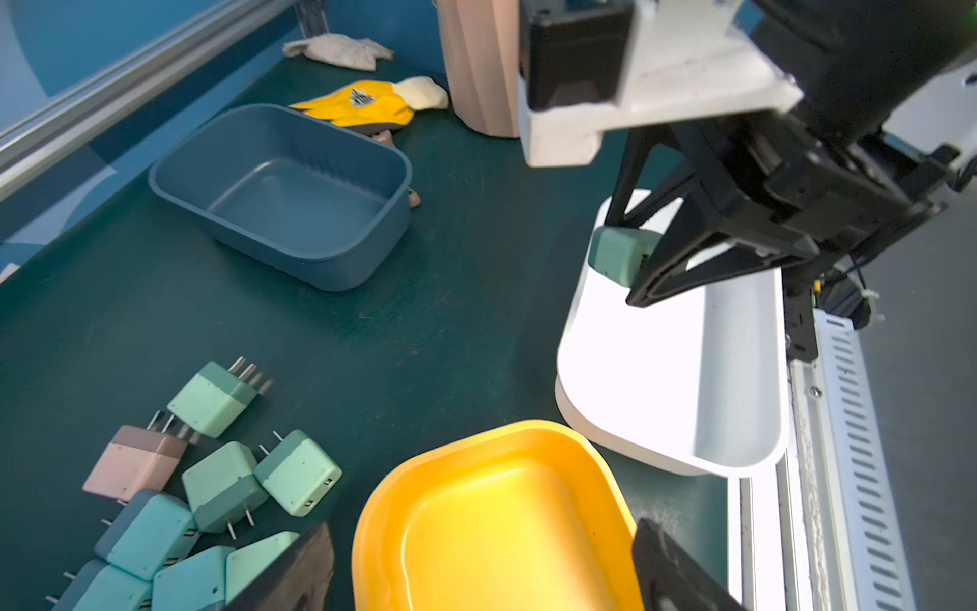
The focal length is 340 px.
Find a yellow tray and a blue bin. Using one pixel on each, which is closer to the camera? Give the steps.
Yellow tray: pixel (496, 525), depth ~ 24.9 cm
Blue bin: pixel (293, 189), depth ~ 40.3 cm
Depths: 24.9 < 40.3
Answer: yellow tray
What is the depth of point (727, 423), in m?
0.27
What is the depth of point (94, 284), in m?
0.34
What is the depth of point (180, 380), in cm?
29.4
